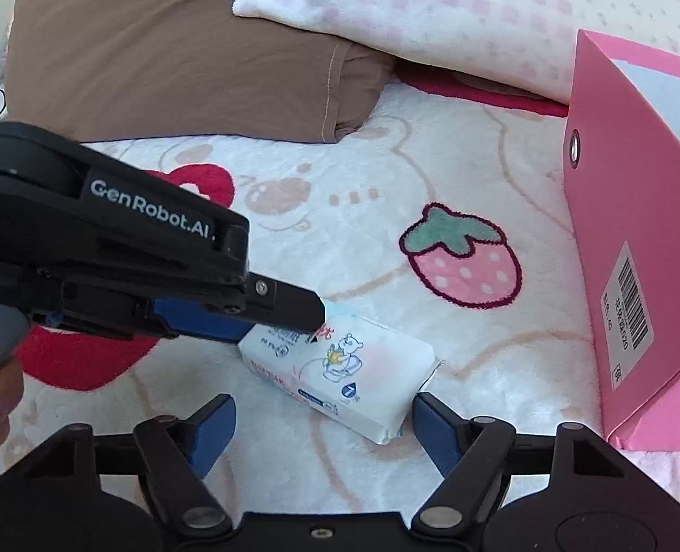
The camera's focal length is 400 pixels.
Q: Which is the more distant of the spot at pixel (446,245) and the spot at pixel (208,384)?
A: The spot at pixel (446,245).
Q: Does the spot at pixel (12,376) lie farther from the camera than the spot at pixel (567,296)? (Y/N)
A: N.
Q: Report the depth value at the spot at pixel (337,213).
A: 10.2 inches.
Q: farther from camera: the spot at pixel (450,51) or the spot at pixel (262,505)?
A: The spot at pixel (450,51).
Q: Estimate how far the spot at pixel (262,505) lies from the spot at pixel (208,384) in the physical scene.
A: 2.7 inches.
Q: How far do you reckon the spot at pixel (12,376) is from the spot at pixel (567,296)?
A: 9.6 inches.
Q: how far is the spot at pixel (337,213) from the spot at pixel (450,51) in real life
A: 7.1 inches.
